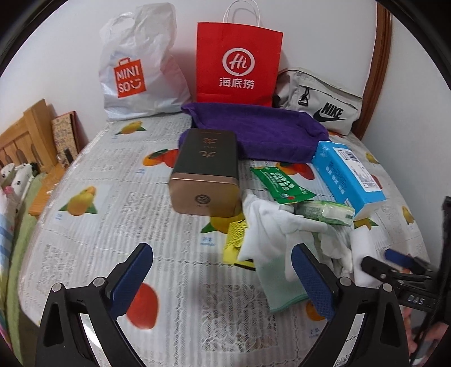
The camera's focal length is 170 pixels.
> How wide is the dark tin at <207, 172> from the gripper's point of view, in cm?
7.5 centimetres
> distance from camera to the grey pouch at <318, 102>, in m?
0.419 metres
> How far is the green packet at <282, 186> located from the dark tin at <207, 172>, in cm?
10.8 centimetres
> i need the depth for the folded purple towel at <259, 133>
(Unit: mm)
383 millimetres
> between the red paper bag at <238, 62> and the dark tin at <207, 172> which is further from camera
the red paper bag
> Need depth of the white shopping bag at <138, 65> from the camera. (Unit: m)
0.280 metres
